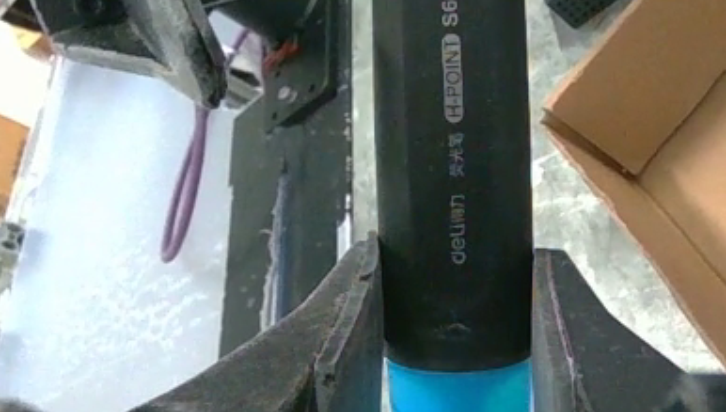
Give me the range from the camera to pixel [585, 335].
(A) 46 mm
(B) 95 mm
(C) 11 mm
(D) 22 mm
(B) 95 mm
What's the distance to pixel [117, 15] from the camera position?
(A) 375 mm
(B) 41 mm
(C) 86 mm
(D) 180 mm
(D) 180 mm
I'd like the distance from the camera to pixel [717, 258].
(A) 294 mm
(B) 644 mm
(A) 294 mm
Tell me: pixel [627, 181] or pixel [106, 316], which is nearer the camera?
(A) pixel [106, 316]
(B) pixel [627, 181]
(B) pixel [627, 181]
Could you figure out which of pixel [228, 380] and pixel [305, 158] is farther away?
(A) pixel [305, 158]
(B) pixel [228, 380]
(A) pixel [305, 158]
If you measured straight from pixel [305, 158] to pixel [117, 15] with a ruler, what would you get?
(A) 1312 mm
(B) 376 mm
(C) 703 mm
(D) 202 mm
(B) 376 mm
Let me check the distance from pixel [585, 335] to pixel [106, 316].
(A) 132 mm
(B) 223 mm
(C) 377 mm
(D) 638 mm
(D) 638 mm
